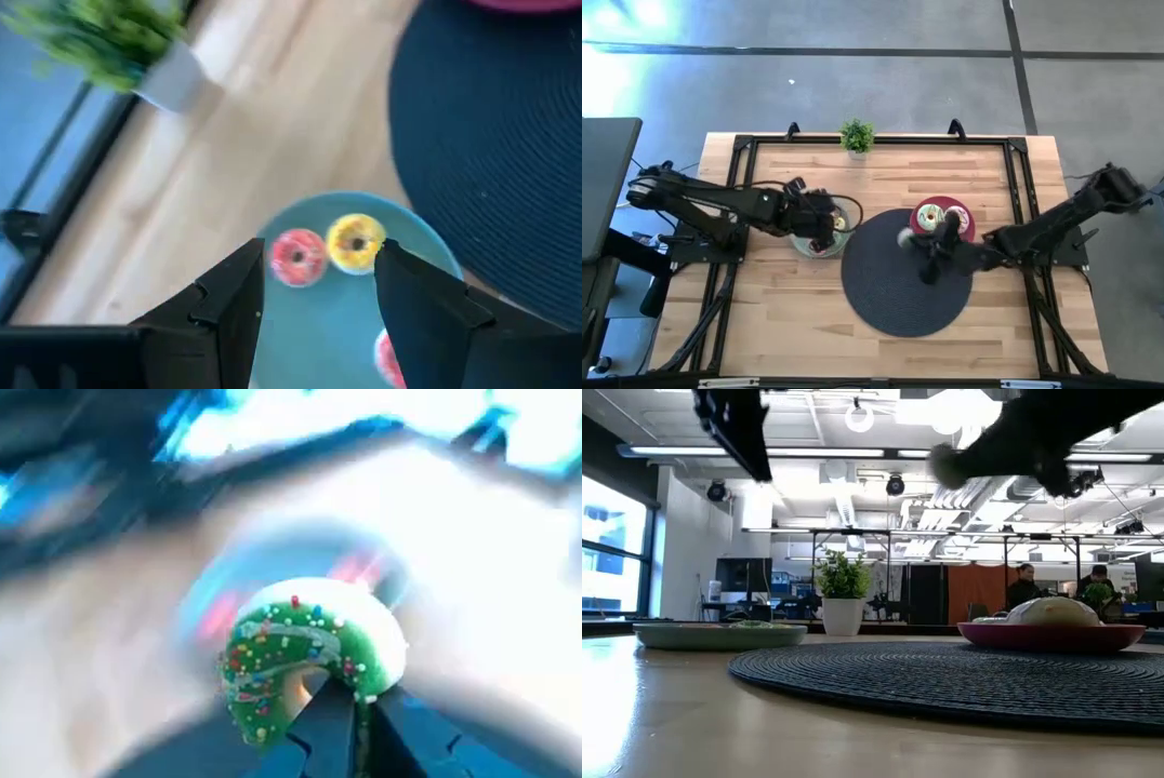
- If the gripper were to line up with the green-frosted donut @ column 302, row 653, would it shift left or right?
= left
